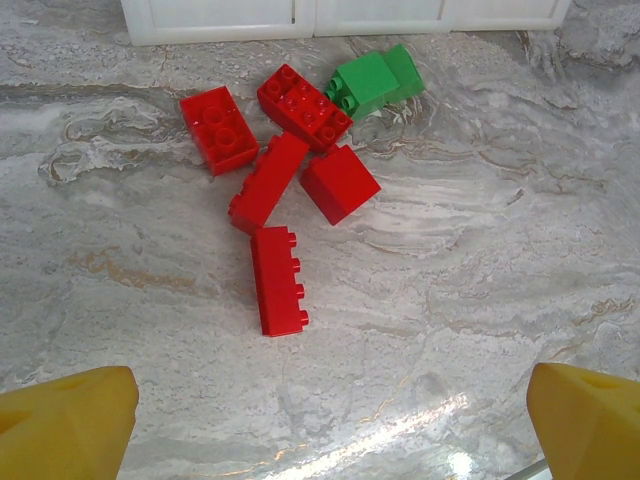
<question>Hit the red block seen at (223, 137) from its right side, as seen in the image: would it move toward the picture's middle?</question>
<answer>No</answer>
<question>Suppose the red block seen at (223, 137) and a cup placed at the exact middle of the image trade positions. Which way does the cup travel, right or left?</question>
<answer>Left</answer>
